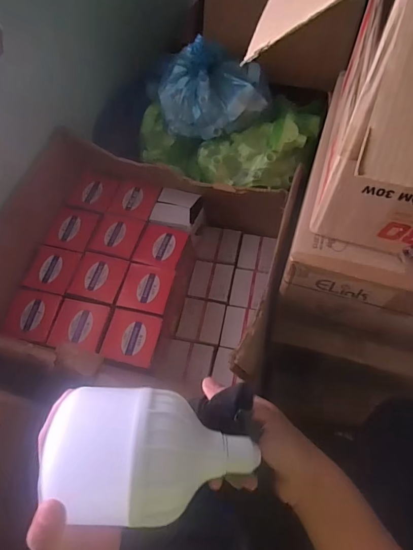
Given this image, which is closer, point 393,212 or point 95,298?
point 393,212

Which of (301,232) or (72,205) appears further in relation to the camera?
(72,205)

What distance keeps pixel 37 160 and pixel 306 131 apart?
666 millimetres

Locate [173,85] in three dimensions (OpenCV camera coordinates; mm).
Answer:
(-78, -453, 849)

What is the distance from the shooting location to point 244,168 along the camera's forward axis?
87.2cm

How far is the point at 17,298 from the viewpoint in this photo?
34.56 inches

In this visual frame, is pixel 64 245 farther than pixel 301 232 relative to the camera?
Yes

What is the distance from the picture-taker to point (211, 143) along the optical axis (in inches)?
34.48

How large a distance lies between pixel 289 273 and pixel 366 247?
0.127m

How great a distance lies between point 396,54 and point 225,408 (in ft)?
1.025

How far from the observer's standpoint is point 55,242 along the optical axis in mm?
934

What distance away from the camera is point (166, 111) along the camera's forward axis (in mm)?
866

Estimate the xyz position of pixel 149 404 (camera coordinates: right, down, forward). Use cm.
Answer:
(-4.3, 9.9, 27.0)

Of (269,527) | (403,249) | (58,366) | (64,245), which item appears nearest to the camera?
(269,527)

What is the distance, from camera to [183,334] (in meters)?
0.962

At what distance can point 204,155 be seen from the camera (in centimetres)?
88.5

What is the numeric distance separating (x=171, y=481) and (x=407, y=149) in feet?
1.021

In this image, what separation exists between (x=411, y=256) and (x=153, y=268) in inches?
22.34

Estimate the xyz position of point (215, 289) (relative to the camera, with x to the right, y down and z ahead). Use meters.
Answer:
(0.027, 0.043, 1.034)

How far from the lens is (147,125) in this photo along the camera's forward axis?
0.982 m

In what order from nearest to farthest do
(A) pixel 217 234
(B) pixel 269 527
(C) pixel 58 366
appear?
(B) pixel 269 527, (C) pixel 58 366, (A) pixel 217 234

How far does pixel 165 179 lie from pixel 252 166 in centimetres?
28.1

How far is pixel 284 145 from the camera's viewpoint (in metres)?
0.833
